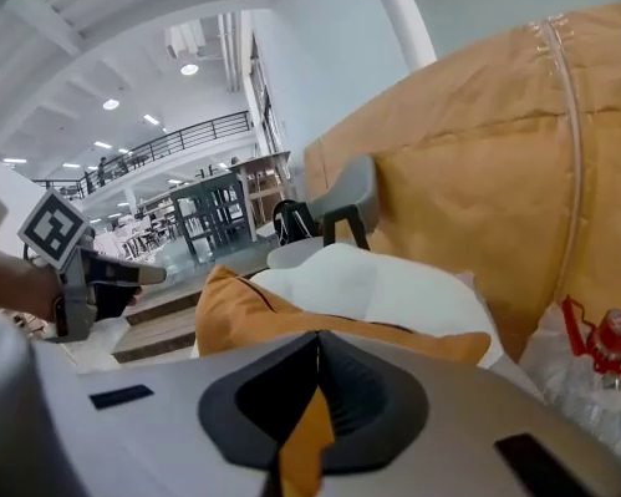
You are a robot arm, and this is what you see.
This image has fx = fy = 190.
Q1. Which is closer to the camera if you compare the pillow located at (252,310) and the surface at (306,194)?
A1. the pillow located at (252,310)

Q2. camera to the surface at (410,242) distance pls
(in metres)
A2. roughly 0.698 metres

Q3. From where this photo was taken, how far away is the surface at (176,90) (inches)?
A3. roughly 160.4 inches

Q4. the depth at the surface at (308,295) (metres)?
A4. roughly 0.422 metres

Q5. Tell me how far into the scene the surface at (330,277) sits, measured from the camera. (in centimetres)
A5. roughly 40.3 centimetres

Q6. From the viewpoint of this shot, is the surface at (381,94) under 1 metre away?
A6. yes

